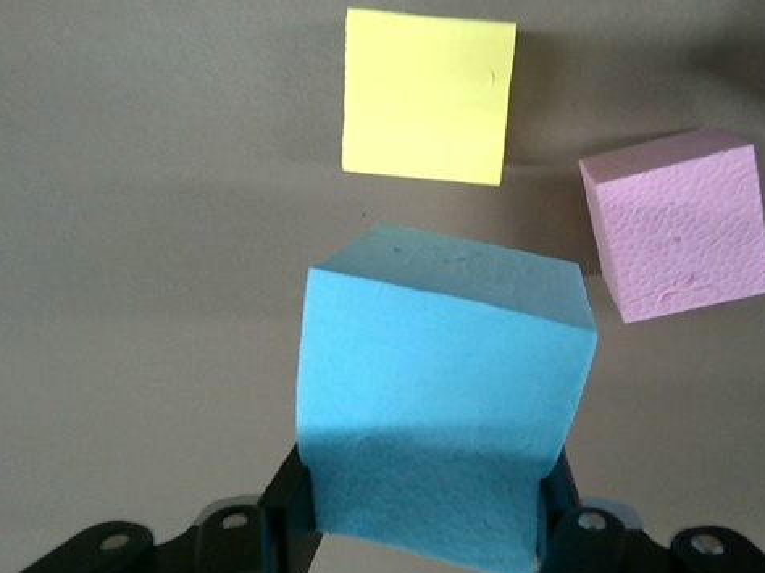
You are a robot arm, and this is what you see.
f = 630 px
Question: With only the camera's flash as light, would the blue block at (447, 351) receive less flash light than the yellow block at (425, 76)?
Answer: No.

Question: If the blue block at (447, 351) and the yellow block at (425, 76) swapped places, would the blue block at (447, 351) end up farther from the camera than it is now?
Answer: Yes.

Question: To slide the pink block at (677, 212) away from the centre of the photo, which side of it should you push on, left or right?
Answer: Left.

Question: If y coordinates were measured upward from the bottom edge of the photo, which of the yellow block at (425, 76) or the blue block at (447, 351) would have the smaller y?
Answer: The blue block.

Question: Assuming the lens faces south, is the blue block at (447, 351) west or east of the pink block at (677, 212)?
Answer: East.

